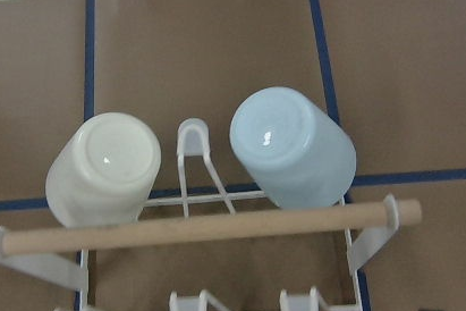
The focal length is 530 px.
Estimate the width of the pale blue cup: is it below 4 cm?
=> no
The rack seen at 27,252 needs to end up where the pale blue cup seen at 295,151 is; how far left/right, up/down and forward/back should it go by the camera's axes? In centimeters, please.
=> right by 15.8 cm, up by 5.6 cm and forward by 4.4 cm
